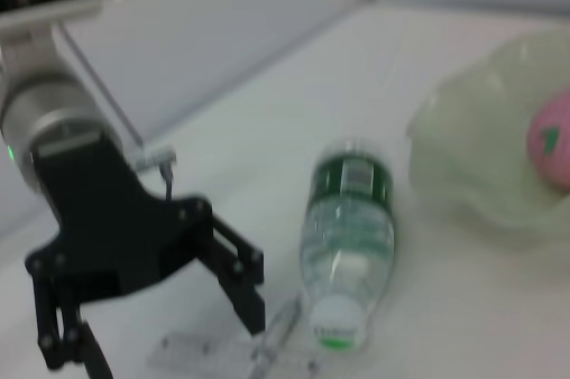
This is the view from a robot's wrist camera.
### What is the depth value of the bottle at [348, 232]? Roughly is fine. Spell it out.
Forty-two centimetres

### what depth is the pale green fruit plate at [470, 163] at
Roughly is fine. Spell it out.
Forty-five centimetres

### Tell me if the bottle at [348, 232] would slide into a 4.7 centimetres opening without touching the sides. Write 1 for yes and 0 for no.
0

